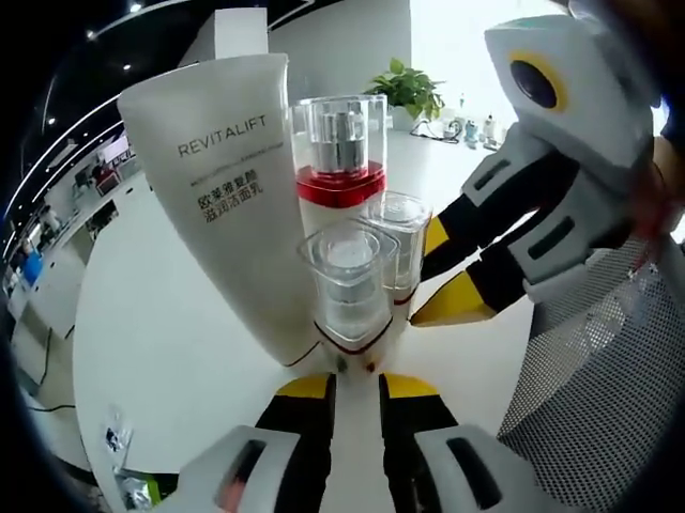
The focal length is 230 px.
how far past the spot at (306, 328) is the spot at (450, 103), depth-wise
[millimeters] Number only.

876

Give me the range from the camera to the spot at (221, 270). [millimeters] Number only.

71

Is it the case that the spot at (394, 406) is closer to the camera than the spot at (490, 429)? Return a boolean.

True

What's the depth of the spot at (165, 282) in this frame? [millimeters] Number only.

233

Give me the range from the camera to the spot at (259, 404). [millimeters] Number only.

137

